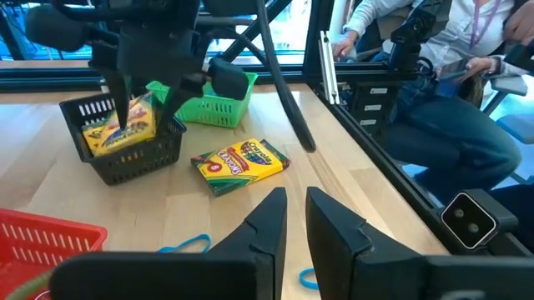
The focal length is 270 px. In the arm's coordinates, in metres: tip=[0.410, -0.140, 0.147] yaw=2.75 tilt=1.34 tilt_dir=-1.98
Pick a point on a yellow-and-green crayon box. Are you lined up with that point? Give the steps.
Yellow-and-green crayon box: pixel (232, 167)
Spot straight below the gripper: below the picture
Offset right in the picture ≈ -0.048 m
Offset up in the picture ≈ 0.192 m
Picture right, in the arm's axes = (cos(yaw), sin(yaw)) = (cos(2.75), sin(2.75)) = (-0.924, 0.382)
Picture up, in the arm's axes = (-sin(yaw), cos(yaw)) = (-0.382, -0.924)
Move = offset right · picture right + offset up · picture up = -0.048 · (-0.924, 0.382) + 0.192 · (-0.382, -0.924) = (-0.029, -0.196) m
Target = tip + move = (0.410, -0.140) + (-0.029, -0.196) = (0.381, -0.336) m
Distance to move = √((-0.029)² + (-0.196)²) = 0.198 m
Lined up (within 0.02 m)? 0.198 ≥ 0.02, so no
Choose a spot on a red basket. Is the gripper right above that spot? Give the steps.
Red basket: pixel (42, 240)
Spot straight below the gripper: below the picture
Offset right in the picture ≈ -0.184 m
Offset up in the picture ≈ 0.058 m
Picture right, in the arm's axes = (cos(yaw), sin(yaw)) = (cos(2.75), sin(2.75)) = (-0.924, 0.382)
Picture up, in the arm's axes = (-sin(yaw), cos(yaw)) = (-0.382, -0.924)
Move = offset right · picture right + offset up · picture up = -0.184 · (-0.924, 0.382) + 0.058 · (-0.382, -0.924) = (0.148, -0.124) m
Target = tip + move = (0.410, -0.140) + (0.148, -0.124) = (0.558, -0.264) m
Distance to move = √(0.148² + (-0.124)²) = 0.193 m
Lined up (within 0.02 m)? 0.193 ≥ 0.02, so no
